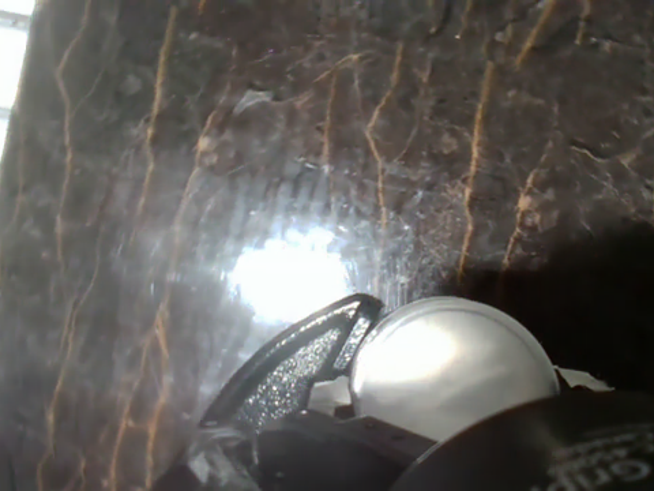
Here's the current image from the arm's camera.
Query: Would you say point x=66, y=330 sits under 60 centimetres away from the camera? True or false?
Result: true
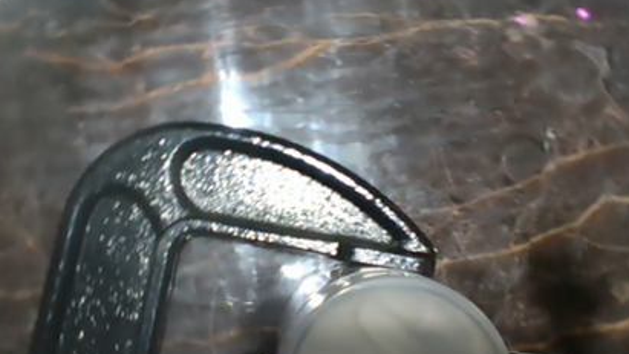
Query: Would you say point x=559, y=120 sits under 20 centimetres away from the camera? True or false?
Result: false
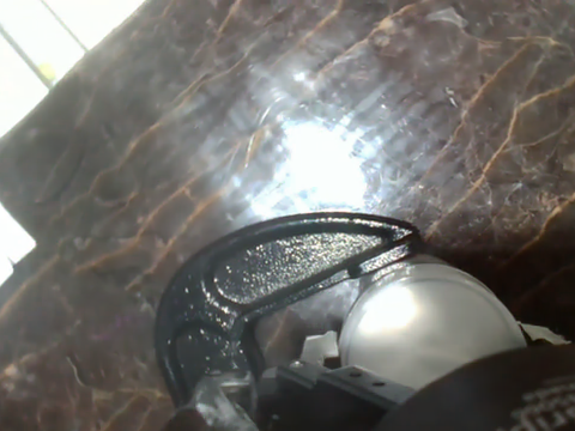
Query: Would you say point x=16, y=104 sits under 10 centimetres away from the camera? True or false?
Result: false
